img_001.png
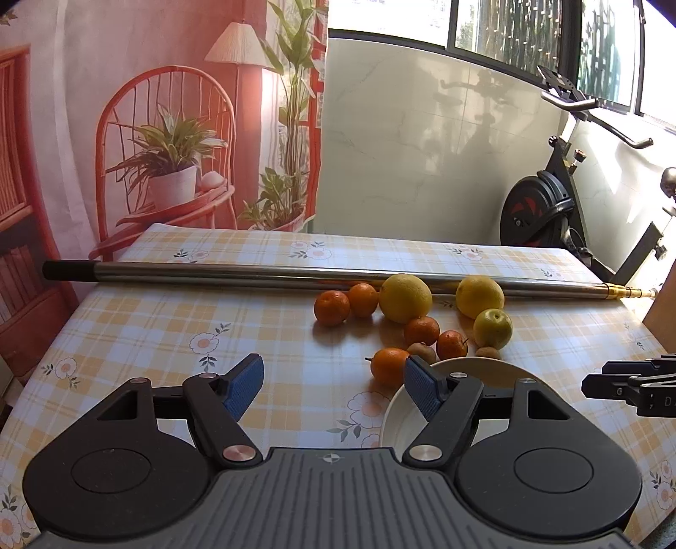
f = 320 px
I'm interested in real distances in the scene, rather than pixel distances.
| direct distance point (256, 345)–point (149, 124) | 537 mm. |
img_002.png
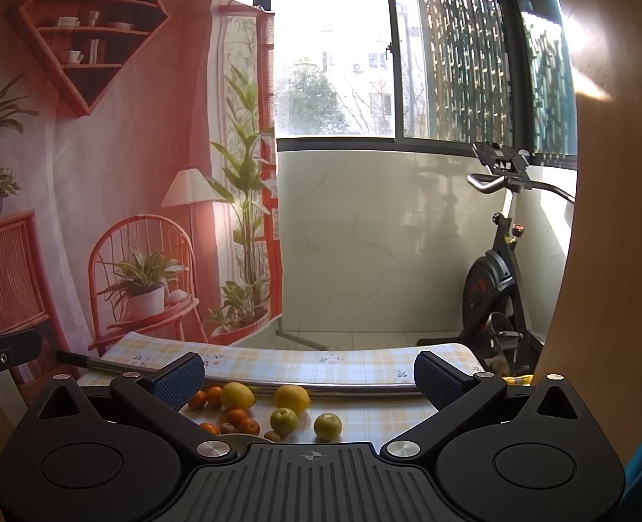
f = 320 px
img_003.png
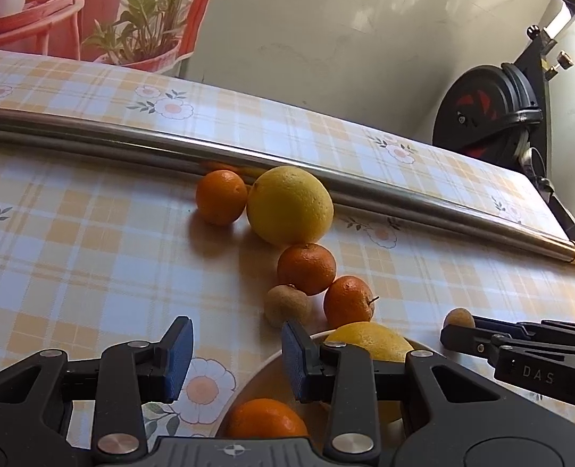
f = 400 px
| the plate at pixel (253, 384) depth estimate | 182 mm. |
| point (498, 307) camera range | 334 mm. |
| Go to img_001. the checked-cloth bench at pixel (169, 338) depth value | 302 mm. |
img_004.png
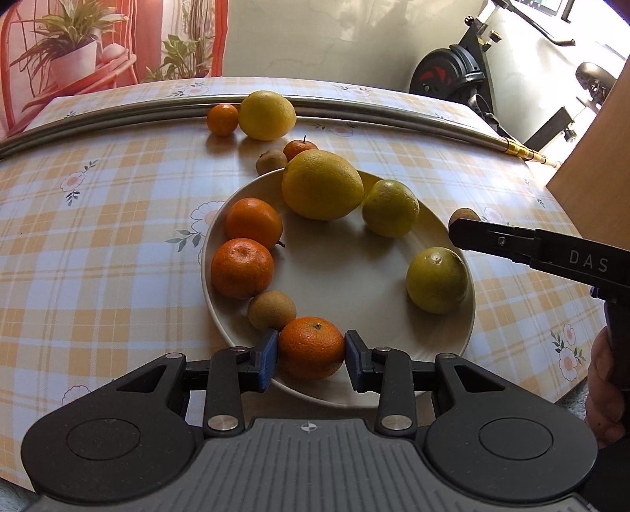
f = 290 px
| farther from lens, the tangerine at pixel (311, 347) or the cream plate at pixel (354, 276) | The cream plate. |
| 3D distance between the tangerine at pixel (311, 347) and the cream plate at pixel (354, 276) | 95 mm. |
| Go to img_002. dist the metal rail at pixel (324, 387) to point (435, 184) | 1294 mm. |
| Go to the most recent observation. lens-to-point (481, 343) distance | 203 mm. |
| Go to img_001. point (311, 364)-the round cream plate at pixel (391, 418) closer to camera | The round cream plate at pixel (391, 418). |
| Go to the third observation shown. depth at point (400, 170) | 434 mm. |
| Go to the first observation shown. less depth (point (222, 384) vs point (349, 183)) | Point (222, 384). |
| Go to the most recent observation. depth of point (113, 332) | 161 mm. |
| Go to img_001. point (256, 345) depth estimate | 310 mm. |
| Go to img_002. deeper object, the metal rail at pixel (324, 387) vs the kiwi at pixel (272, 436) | The metal rail. |
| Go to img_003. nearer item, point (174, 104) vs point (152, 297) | Point (152, 297). |
